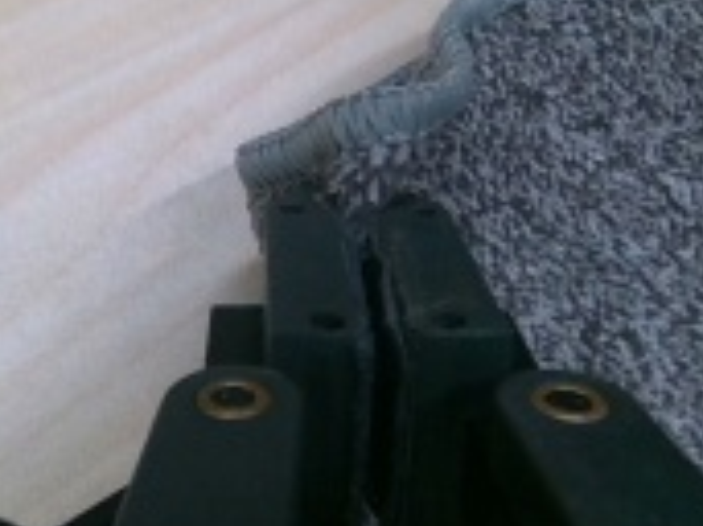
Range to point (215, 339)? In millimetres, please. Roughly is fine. Roughly 90 mm.
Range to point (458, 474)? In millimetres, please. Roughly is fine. Roughly 81 mm.
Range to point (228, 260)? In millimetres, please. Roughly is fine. Roughly 137 mm.
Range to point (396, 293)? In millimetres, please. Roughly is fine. Roughly 87 mm.
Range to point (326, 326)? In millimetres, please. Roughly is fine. Roughly 82 mm.
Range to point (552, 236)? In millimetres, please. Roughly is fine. Roughly 124 mm.
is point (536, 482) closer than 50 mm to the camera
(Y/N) N.
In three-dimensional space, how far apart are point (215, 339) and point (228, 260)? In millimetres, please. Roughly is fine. Roughly 48 mm.
